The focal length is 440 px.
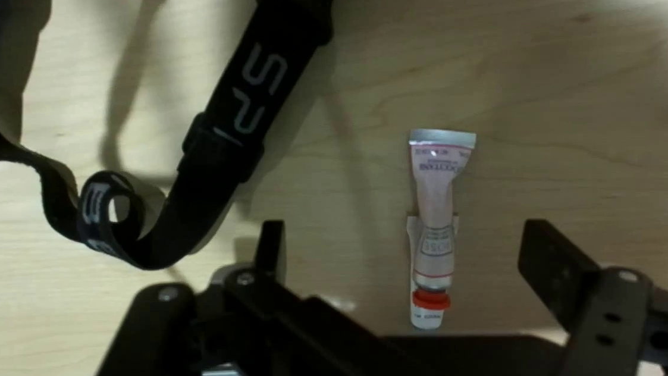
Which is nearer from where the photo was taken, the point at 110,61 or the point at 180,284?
the point at 180,284

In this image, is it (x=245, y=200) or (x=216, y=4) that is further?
(x=245, y=200)

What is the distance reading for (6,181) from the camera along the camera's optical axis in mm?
207

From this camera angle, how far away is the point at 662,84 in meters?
0.18

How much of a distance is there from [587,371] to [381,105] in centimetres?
13.4

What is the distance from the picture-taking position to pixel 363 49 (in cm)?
17.9

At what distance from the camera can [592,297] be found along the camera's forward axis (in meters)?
0.10

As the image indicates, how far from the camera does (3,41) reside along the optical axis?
7.06 inches

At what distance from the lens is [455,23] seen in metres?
0.17

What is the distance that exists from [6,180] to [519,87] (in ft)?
0.78

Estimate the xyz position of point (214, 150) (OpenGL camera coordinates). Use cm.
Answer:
(-5.1, 1.6, -18.3)

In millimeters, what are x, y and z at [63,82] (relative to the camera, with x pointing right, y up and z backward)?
(-117, 45, -187)

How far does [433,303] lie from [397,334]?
49 millimetres

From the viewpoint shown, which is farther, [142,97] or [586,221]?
[586,221]

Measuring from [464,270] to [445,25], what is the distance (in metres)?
0.12

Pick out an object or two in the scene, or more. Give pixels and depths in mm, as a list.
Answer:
- pale pink tube (436,204): 197 mm
- white tube (427,319): 224 mm
- black strap belt (238,115): 175 mm

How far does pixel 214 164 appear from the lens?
186mm

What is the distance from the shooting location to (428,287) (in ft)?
0.66
